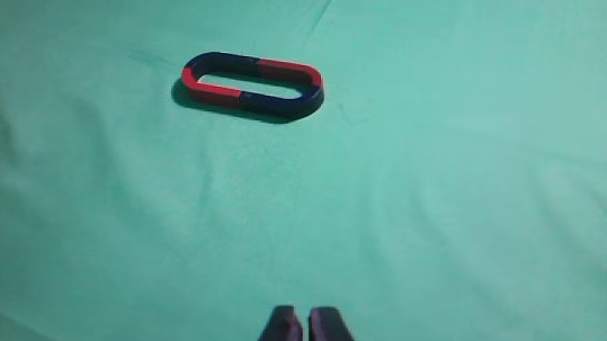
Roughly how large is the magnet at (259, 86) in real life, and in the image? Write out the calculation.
Actual size ≈ 14.9 cm
Opposite edges: (181, 75), (323, 96)
Size in pixels = √((323 - 181)² + (96 - 75)²) = 144 px
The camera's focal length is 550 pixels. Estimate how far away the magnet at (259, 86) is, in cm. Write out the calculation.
Distance = focal length × actual size / size in pixels = 550 × 14.9 / 144 = 56.9 cm
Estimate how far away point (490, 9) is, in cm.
60.2
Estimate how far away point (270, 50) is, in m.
0.62
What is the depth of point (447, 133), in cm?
51.8
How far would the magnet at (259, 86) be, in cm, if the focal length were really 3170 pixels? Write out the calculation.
Distance = focal length × actual size / size in pixels = 3170 × 14.9 / 144 = 328.0 cm
